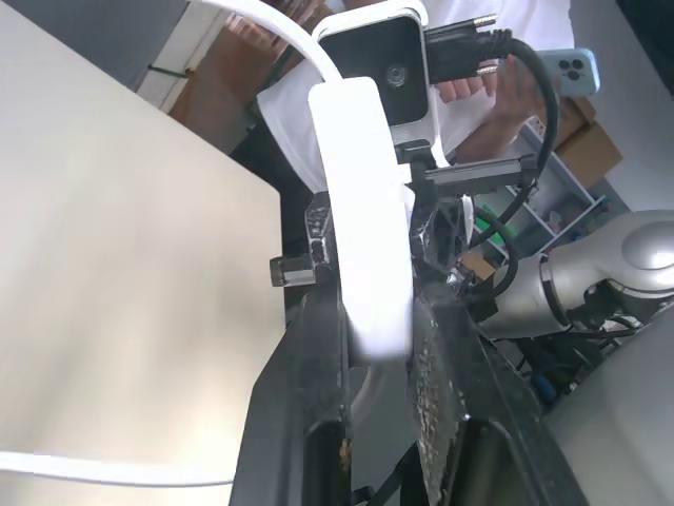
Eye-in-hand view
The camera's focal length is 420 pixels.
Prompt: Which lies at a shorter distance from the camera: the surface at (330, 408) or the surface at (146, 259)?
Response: the surface at (330, 408)

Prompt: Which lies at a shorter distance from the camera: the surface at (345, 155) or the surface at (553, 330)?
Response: the surface at (345, 155)

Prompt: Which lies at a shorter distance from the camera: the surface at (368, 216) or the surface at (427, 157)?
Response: the surface at (368, 216)

